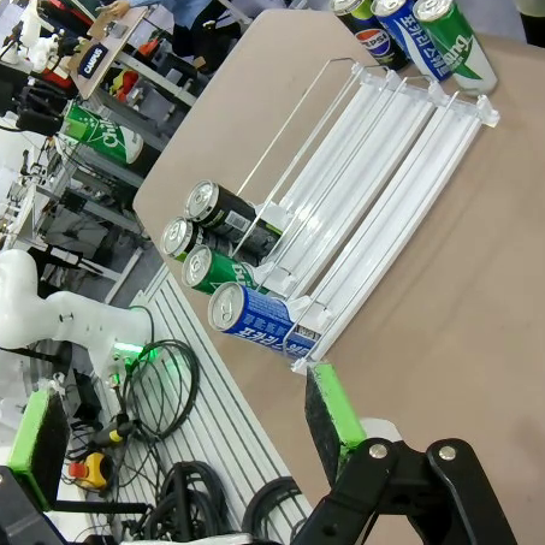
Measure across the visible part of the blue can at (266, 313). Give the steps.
Physical span ≈ 5.0 cm
Edges: (255, 342), (273, 297)
Apparent span = √((273 - 255)² + (342 - 297)²) = 48 px
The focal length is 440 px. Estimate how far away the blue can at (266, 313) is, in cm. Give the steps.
Depth = focal length × physical span / apparent span = 440 × 5.0 / 48 = 45.8 cm
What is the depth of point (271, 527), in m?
0.601
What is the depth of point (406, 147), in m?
0.493
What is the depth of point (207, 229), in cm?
55.3
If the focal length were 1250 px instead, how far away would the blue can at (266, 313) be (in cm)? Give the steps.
Depth = focal length × physical span / apparent span = 1250 × 5.0 / 48 = 130.2 cm
